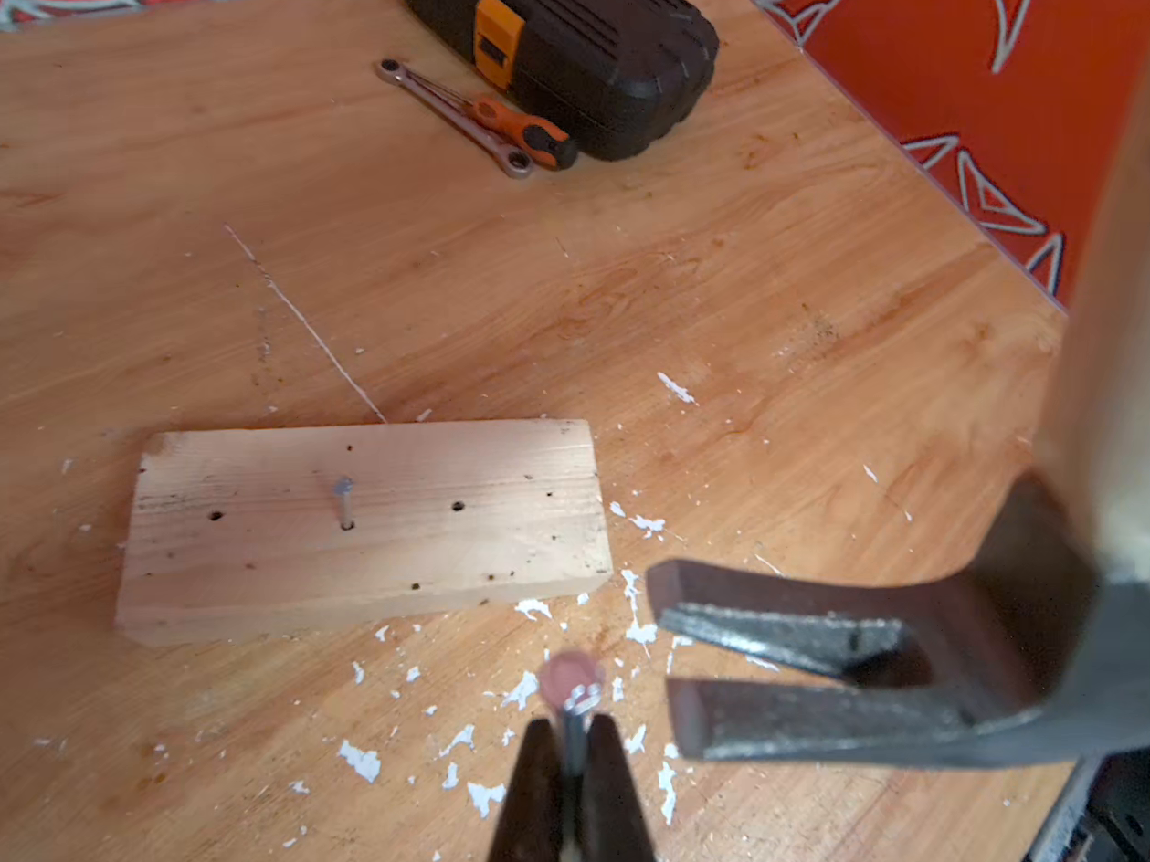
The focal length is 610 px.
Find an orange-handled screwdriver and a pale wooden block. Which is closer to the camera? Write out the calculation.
Orange-handled screwdriver: pixel (531, 131), depth ≈ 45.2 cm
Pale wooden block: pixel (476, 500), depth ≈ 29.2 cm
Compare the depths: 29.2 < 45.2
Closer to the camera: pale wooden block
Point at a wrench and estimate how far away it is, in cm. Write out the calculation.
Location: (391, 70)
Endpoints: (383, 59), (530, 173)
Apparent span = √((530 − 383)² + (173 − 59)²) = 186 px
True span ≈ 14.3 cm
Depth = focal length × true span ÷ apparent span = 610 × 14.3 ÷ 186 = 46.9 cm
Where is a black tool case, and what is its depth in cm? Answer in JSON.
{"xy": [543, 5], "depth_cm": 44.8}
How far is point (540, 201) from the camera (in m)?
0.451
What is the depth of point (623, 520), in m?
0.351
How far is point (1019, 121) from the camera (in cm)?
59.3
